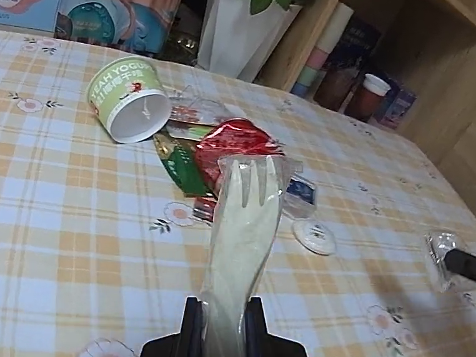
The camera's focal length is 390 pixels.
the green paper cup at <128, 99> grip opening (cm): 7
measured depth of the green paper cup at <128, 99> (cm): 35
